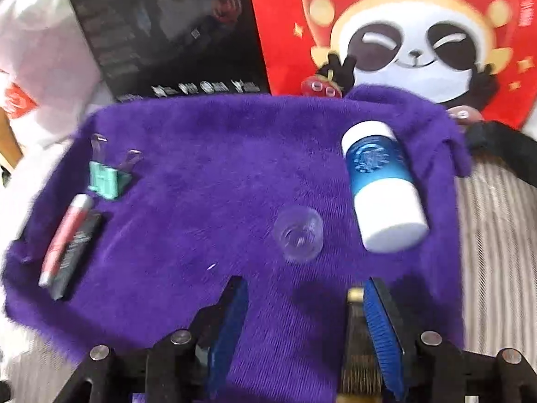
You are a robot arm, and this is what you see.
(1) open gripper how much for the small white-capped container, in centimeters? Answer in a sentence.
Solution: The small white-capped container measures 3.5 cm across.
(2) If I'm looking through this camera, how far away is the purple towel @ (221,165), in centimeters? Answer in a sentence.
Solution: The purple towel @ (221,165) has a depth from the camera of 20.6 cm.
